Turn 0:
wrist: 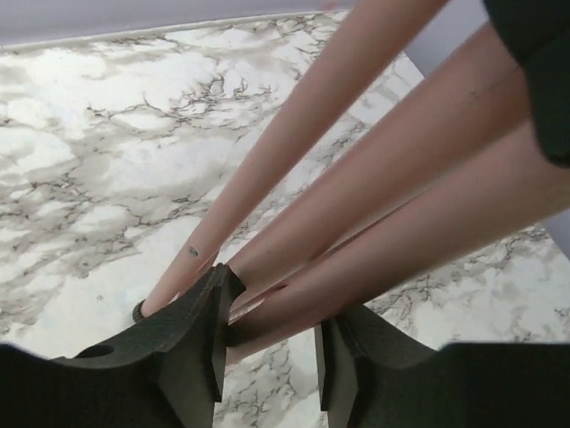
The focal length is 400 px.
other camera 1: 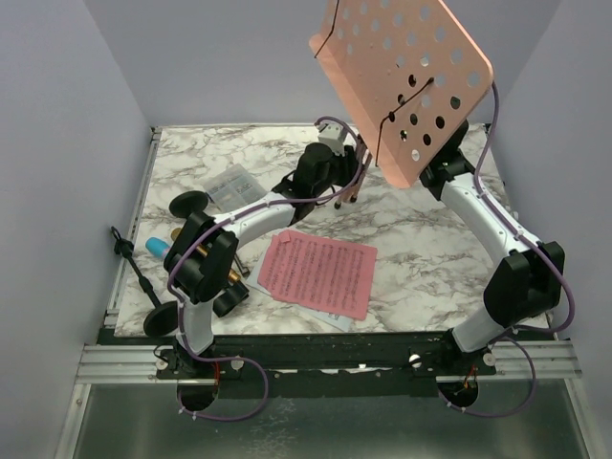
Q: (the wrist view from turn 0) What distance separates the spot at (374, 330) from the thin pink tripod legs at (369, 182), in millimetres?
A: 34
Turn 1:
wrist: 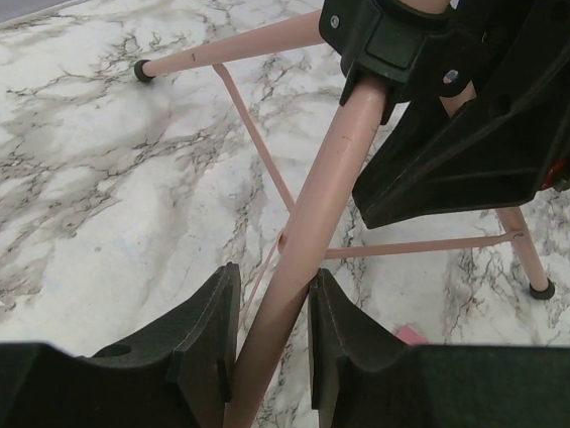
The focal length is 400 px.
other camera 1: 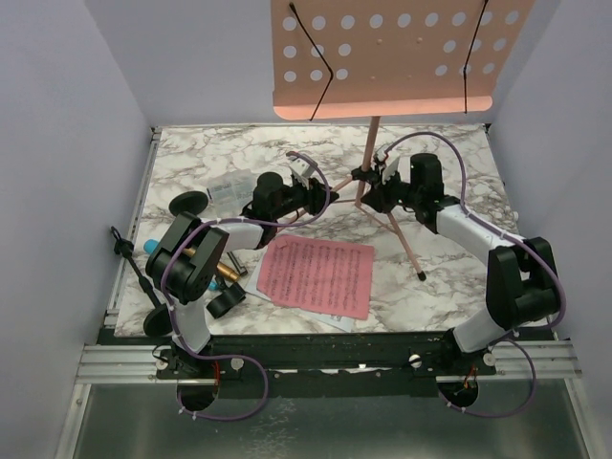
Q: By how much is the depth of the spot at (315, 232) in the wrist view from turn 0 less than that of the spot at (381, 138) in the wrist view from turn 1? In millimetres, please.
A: 333
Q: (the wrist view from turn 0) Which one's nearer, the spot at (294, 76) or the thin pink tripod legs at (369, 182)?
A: thin pink tripod legs at (369, 182)
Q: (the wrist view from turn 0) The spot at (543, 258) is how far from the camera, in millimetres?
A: 503
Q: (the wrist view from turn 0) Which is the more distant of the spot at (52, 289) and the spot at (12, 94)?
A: spot at (12, 94)
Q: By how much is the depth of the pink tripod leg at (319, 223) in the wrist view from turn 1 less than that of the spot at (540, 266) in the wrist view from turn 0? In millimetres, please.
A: 365
